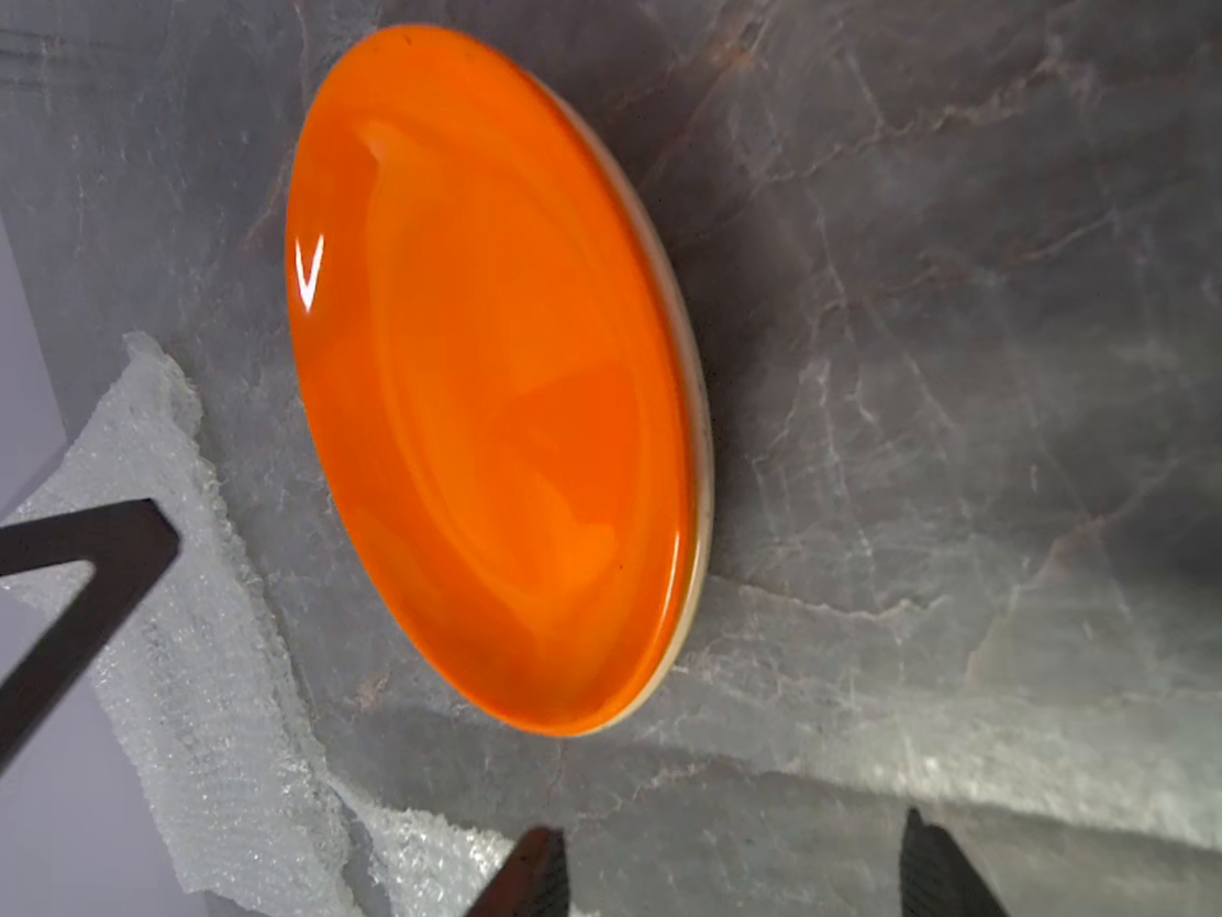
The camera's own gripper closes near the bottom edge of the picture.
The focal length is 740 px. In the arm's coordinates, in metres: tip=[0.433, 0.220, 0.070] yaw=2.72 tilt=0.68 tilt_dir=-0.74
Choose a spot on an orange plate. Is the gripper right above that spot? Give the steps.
Orange plate: at (497, 366)
Going straight down, the gripper lands at: (903, 686)
Offset right in the image ≈ -0.100 m
Offset up in the image ≈ 0.047 m
Image right, in the arm's axes = (cos(yaw), sin(yaw)) = (cos(2.72), sin(2.72)) = (-0.912, 0.409)
Image up, in the arm's axes = (-sin(yaw), cos(yaw)) = (-0.409, -0.912)
Move = offset right × image right + offset up × image up = -0.100 × (-0.912, 0.409) + 0.047 × (-0.409, -0.912) = (0.072, -0.084) m
Target = tip + move = (0.433, 0.220) + (0.072, -0.084) = (0.505, 0.136) m
Length of the move = √(0.072² + (-0.084)²) = 0.111 m
Lined up (within 0.02 m)? 0.111 ≥ 0.02, so no
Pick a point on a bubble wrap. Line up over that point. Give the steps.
Bubble wrap: at (189, 677)
Going straight down, the gripper lands at: (903, 686)
Offset right in the image ≈ -0.418 m
Offset up in the image ≈ -0.148 m
Image right, in the arm's axes = (cos(yaw), sin(yaw)) = (cos(2.72), sin(2.72)) = (-0.912, 0.409)
Image up, in the arm's axes = (-sin(yaw), cos(yaw)) = (-0.409, -0.912)
Move = offset right × image right + offset up × image up = -0.418 × (-0.912, 0.409) + (-0.148) × (-0.409, -0.912) = (0.442, -0.036) m
Target = tip + move = (0.433, 0.220) + (0.442, -0.036) = (0.875, 0.184) m
Length of the move = √(0.442² + (-0.036)²) = 0.443 m
Lined up before moving (within 0.02 m)? 0.443 ≥ 0.02, so no
